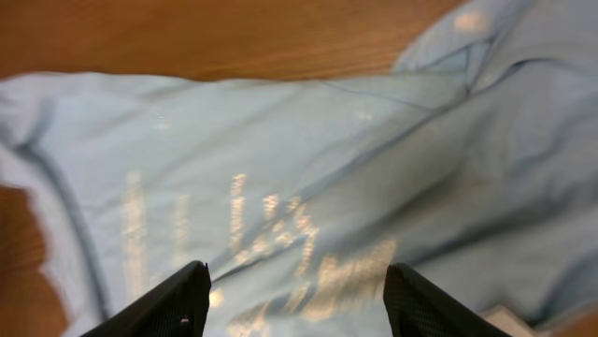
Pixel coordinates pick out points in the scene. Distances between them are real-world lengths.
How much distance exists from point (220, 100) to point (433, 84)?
0.161 m

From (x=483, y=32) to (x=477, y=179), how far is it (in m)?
0.089

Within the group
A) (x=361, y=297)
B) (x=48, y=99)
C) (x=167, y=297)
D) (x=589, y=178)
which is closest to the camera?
(x=167, y=297)

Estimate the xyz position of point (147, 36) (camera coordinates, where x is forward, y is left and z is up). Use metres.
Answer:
(0.270, 0.134, 0.117)

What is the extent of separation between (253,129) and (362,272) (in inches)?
5.51

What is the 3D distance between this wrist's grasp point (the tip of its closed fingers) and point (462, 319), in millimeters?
49

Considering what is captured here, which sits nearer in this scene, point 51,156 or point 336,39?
point 336,39

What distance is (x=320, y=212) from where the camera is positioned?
0.235m

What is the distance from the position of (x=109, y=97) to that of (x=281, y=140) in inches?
7.45

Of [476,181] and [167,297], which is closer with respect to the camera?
[167,297]

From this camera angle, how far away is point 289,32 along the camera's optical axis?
223mm

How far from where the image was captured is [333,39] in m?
0.212

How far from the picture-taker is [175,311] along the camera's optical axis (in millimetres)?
71

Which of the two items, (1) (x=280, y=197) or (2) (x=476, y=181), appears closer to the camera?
(2) (x=476, y=181)

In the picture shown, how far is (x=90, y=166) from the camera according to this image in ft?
1.057

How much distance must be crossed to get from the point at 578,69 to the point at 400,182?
0.114 metres

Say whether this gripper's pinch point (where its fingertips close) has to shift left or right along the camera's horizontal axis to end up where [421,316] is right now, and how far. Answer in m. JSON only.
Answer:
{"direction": "right", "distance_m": 0.029}

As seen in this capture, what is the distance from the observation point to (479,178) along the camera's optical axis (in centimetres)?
19.1

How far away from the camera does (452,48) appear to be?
187mm

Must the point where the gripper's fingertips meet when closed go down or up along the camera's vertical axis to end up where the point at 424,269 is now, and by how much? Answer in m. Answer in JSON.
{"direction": "down", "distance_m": 0.037}

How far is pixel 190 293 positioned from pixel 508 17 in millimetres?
215

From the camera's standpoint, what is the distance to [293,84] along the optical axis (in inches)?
8.95

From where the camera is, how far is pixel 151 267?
1.019ft

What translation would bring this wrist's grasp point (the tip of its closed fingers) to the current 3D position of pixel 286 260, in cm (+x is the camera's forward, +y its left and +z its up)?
(15.7, 0.8, -4.3)

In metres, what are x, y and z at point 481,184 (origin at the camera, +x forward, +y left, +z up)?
(0.192, -0.118, -0.011)

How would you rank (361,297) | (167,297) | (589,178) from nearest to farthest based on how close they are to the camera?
(167,297) < (589,178) < (361,297)

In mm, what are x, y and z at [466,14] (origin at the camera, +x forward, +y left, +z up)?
(181, -103, 92)
